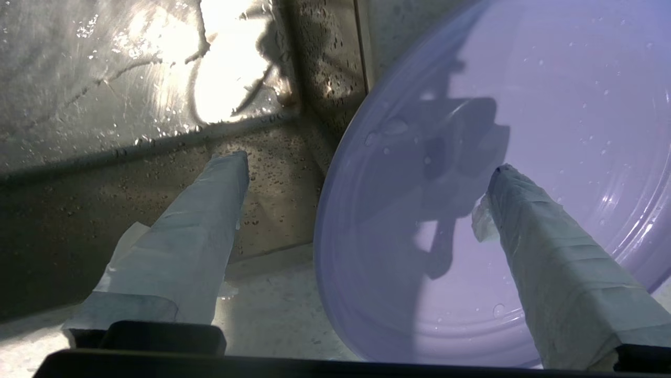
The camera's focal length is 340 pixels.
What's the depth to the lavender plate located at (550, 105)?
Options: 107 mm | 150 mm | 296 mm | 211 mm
150 mm
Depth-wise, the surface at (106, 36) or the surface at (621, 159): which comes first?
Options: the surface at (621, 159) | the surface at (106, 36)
the surface at (621, 159)
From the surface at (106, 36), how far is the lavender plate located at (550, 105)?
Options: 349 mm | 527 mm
349 mm
